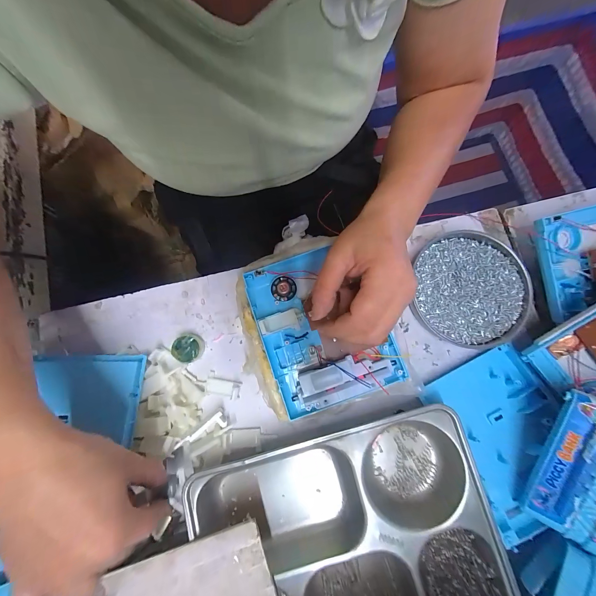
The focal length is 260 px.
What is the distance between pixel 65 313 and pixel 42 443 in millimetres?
212

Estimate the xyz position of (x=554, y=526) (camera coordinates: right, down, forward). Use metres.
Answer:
(0.235, 0.210, 0.240)

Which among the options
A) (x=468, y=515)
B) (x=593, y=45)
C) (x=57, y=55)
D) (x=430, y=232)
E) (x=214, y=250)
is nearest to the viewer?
(x=57, y=55)

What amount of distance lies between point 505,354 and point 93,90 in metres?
0.45

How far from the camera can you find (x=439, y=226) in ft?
1.13

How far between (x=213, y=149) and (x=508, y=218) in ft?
1.20

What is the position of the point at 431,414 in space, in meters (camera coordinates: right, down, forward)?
(0.134, 0.117, 0.263)

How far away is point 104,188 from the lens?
502 millimetres

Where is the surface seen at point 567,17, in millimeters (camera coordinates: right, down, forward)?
(845, -882, 823)

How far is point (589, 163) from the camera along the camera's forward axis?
2.700 ft

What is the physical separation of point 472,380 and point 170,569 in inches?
14.28

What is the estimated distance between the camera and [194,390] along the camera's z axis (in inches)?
11.85

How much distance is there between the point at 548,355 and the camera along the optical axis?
28.0 centimetres

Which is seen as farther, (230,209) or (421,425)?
(230,209)

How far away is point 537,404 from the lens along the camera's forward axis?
0.29 metres

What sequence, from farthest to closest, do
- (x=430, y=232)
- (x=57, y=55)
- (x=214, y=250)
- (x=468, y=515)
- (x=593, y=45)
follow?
(x=593, y=45), (x=214, y=250), (x=430, y=232), (x=468, y=515), (x=57, y=55)

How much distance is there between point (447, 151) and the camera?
0.28 m

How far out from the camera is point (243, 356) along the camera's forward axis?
317 millimetres

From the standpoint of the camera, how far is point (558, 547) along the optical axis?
23.6 cm

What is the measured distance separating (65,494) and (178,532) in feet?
0.55

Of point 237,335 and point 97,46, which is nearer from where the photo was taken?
point 97,46

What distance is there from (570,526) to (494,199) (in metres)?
1.23
